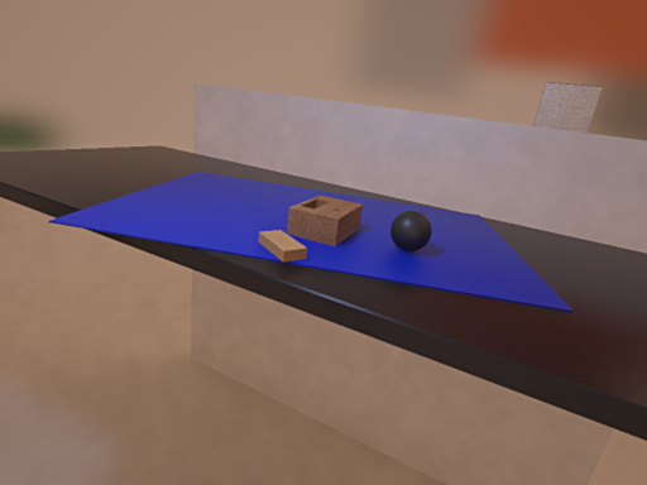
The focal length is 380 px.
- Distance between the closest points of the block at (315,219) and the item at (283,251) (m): 0.031 meters
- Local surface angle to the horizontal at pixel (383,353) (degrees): 90 deg
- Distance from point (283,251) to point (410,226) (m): 0.177 meters
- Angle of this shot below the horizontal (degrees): 20 deg
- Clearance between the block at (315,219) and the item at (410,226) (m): 0.059 meters
